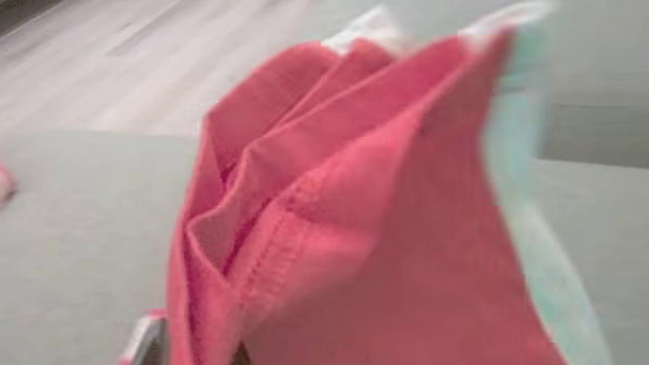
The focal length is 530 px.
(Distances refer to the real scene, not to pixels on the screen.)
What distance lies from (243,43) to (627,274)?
62.84 inches

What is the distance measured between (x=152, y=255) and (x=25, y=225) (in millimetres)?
124

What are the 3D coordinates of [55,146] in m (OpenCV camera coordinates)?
(-0.249, -0.040, 0.467)

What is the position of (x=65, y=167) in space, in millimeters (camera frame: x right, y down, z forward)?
(-217, -18, 425)

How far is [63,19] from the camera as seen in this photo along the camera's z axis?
230.0 cm

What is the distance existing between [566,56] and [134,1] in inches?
87.38

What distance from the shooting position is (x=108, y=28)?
2.085m

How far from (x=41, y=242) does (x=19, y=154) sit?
0.178 m

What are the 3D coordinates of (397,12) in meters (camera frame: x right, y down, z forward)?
(0.072, -0.178, 0.651)

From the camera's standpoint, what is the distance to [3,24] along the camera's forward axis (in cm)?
243.3

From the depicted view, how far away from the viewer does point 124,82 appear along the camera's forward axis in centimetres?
161.0

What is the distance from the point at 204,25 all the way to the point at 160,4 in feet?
1.407

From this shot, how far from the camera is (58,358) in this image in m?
0.237

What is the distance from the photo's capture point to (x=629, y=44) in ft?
1.773

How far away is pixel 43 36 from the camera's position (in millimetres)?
2151

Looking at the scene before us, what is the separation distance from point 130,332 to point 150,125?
116.2 cm

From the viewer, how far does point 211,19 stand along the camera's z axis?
198.7 cm

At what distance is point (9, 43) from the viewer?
2.147 metres
